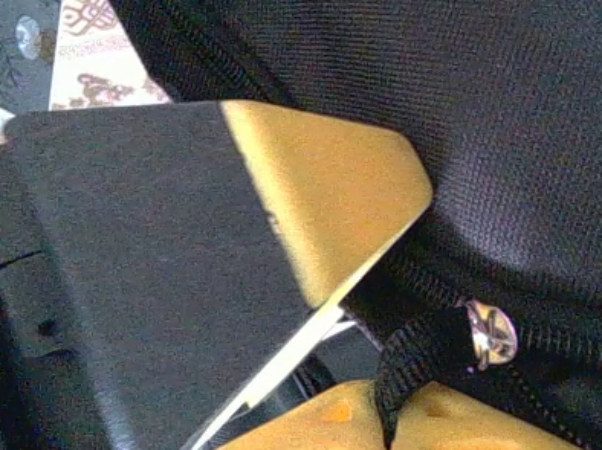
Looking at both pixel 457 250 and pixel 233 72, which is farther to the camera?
pixel 233 72

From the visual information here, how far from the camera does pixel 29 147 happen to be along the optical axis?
99mm

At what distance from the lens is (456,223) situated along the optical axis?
109 mm

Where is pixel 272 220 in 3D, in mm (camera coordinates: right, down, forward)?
(-4, -1, 93)

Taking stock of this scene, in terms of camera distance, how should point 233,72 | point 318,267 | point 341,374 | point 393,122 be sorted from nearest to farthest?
point 318,267
point 393,122
point 233,72
point 341,374

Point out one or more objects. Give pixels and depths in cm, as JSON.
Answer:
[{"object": "metal slider", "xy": [489, 333], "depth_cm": 9.4}, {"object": "black zipper pull strap", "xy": [413, 353], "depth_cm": 8.6}]

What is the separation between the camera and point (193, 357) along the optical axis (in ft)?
0.292

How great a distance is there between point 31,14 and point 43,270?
86 millimetres

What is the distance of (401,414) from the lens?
0.079 meters

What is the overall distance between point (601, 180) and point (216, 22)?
0.096 m

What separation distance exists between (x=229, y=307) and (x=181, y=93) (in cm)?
7.9

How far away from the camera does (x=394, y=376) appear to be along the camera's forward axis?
84 millimetres

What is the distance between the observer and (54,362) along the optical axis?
100 mm

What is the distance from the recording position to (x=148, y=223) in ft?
0.308

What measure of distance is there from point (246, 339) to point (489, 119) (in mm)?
55

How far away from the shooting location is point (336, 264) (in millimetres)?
93

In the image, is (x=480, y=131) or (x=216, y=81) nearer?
(x=480, y=131)

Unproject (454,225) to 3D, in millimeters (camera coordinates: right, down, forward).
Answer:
(29, 0, 109)
